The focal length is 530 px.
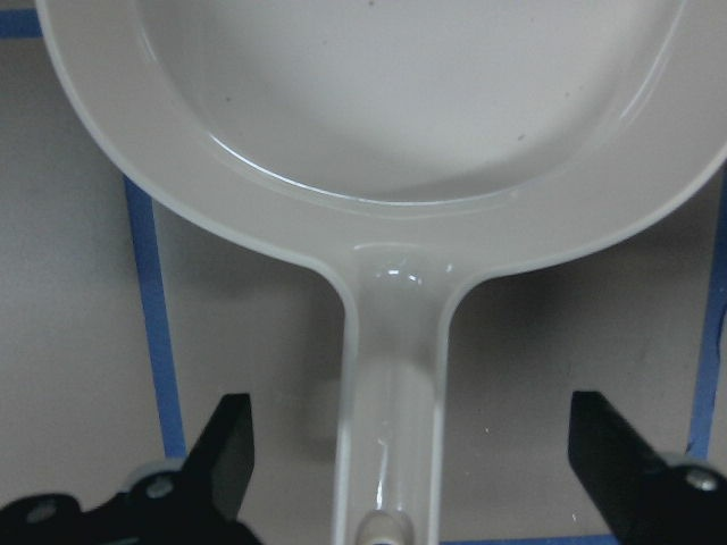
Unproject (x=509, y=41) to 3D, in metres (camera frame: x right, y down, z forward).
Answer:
(0.051, -0.086, 0.199)

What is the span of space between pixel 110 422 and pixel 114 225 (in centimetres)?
8.9

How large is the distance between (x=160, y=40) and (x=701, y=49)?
0.635 feet

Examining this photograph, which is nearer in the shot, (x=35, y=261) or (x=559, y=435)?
(x=35, y=261)

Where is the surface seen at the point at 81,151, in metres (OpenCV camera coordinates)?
(-0.113, -0.046, 0.206)

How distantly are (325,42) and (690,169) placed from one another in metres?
0.131

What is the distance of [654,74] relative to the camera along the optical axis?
201mm

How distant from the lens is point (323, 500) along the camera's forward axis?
0.809 feet

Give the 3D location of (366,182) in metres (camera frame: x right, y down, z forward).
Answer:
(-0.002, -0.035, 0.207)

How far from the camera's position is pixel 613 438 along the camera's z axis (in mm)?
116

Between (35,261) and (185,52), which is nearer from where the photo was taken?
(185,52)

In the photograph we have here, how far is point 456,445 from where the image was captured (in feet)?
0.793

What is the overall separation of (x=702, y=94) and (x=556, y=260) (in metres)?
0.083

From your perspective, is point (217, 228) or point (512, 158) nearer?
point (217, 228)

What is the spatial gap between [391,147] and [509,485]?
16.4cm

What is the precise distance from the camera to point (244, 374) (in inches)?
9.06

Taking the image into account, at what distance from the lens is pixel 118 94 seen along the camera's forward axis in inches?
6.44

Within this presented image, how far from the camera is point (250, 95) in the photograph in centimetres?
19.9

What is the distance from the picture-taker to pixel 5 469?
23.9cm

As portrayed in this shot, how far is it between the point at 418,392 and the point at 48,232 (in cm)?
16.2

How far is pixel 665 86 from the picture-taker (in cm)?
19.7

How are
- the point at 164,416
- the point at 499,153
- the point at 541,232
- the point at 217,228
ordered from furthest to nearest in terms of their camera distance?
the point at 164,416 > the point at 499,153 > the point at 541,232 > the point at 217,228

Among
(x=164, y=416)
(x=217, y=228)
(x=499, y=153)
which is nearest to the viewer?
(x=217, y=228)
